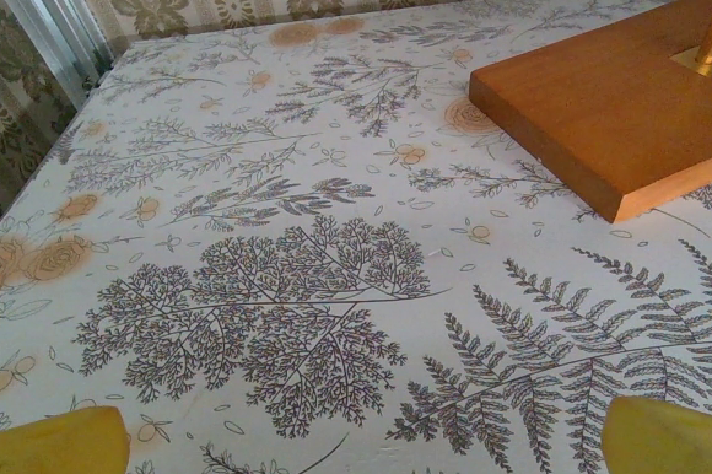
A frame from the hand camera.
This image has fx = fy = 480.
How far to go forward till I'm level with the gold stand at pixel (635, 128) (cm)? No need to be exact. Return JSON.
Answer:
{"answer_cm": 16}
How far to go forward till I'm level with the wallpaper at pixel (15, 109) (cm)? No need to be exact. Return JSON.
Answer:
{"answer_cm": 32}
